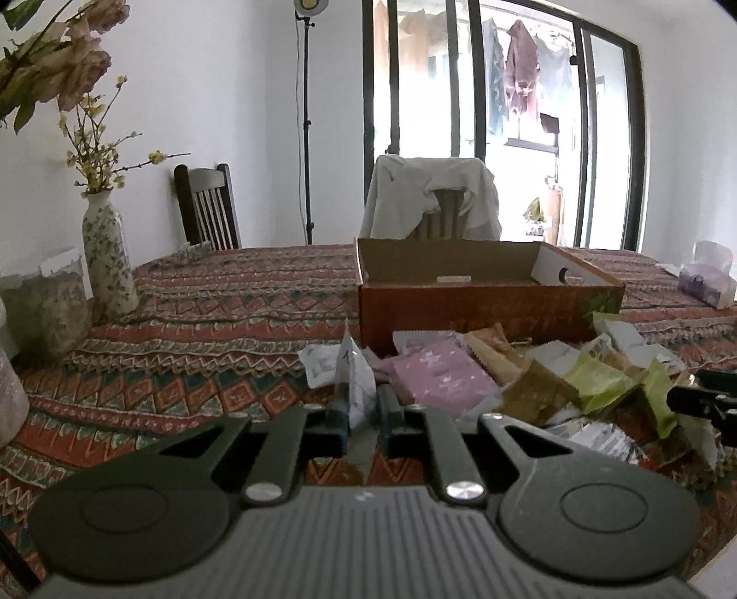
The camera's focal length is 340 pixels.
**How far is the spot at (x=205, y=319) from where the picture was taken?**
422 mm

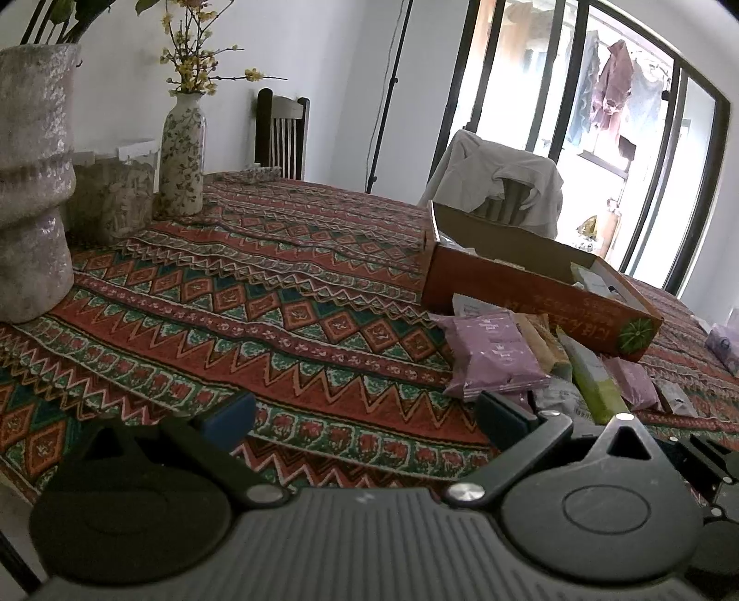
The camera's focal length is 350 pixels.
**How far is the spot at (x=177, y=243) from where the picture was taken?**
383 mm

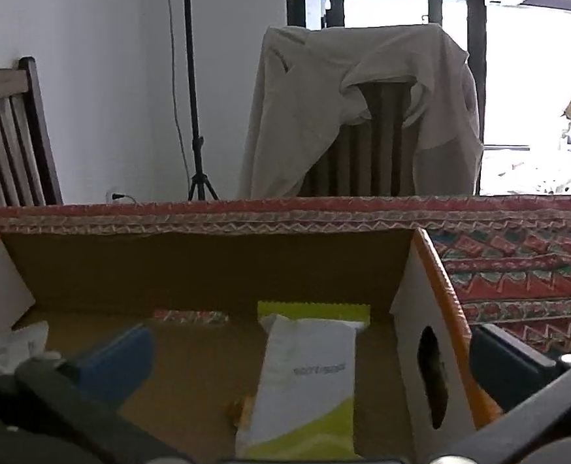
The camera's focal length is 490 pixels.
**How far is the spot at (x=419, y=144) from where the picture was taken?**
1052 mm

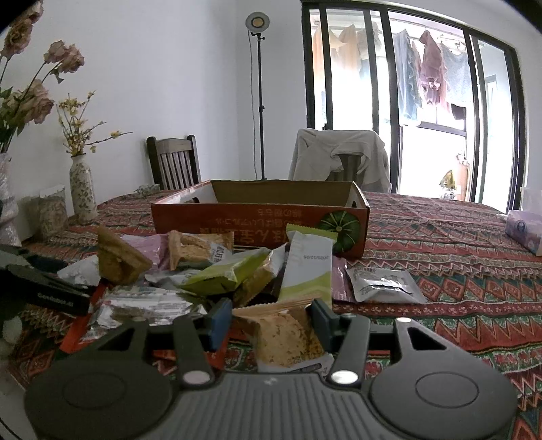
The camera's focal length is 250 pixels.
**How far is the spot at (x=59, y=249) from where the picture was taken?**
383 mm

